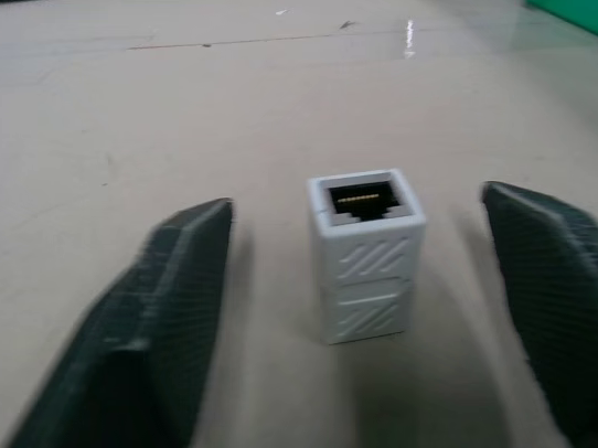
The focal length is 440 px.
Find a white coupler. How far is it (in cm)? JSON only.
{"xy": [366, 254], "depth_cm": 8.1}
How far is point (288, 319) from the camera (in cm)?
9.4
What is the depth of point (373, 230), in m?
0.079
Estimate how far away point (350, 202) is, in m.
0.088
